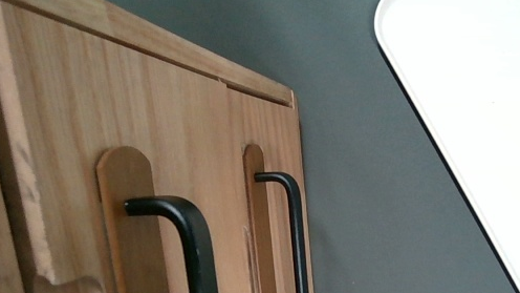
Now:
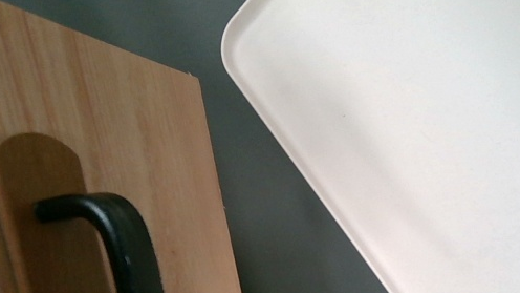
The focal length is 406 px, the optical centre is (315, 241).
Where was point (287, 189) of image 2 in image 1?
[419, 164]
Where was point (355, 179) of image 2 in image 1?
[495, 162]
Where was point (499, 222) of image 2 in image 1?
out of view
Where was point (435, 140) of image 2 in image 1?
out of view
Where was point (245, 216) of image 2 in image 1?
[367, 185]
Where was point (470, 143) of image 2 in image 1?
out of view
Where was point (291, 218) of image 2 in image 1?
[418, 193]
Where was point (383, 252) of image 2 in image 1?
[509, 235]
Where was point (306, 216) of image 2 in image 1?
[434, 193]
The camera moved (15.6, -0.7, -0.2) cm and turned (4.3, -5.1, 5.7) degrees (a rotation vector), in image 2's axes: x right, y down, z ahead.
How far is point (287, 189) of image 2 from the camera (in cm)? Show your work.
Same point in image 1: (419, 164)
Lens distortion: small
With the camera's turn undone = (419, 164) rotated by (-4.3, 5.1, -5.7) degrees = (450, 182)
Disparity in x = 450 - 287 = 163 px
Pixels from centre = 450 - 315 = 135 px
Depth = (focal length × move right - pixels from centre × move ahead) / disparity = (406 × 15.6 - 135 × (-0.2)) / 163 = (6333.6 - (-27)) / 163 = 6360.6 / 163 = 39.0 cm
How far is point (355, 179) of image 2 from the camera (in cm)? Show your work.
Same point in image 1: (495, 162)
Lens distortion: small
With the camera's turn undone = (495, 162) rotated by (-4.3, 5.1, -5.7) degrees = (530, 171)
Disparity in x = 530 - 355 = 175 px
Pixels from centre = 530 - 315 = 215 px
Depth = (focal length × move right - pixels from centre × move ahead) / disparity = (406 × 15.6 - 215 × (-0.2)) / 175 = (6333.6 - (-43)) / 175 = 6376.6 / 175 = 36.4 cm
